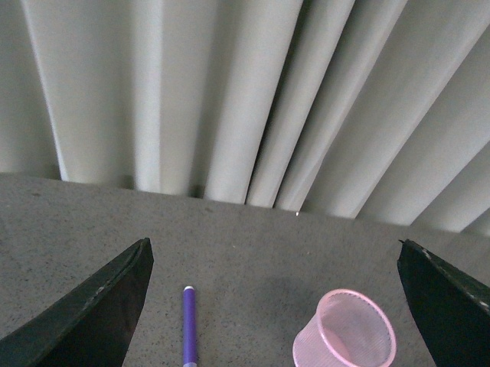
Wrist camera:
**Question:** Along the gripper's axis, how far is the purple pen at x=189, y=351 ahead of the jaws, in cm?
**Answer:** 13.5cm.

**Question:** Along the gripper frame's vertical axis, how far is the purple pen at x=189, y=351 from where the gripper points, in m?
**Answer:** 0.275m down.

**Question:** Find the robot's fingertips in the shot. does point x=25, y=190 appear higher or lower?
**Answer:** Higher.

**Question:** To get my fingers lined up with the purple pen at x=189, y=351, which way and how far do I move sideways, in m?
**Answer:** 0.074m left.

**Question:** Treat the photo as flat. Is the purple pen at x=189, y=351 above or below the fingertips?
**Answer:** Below.

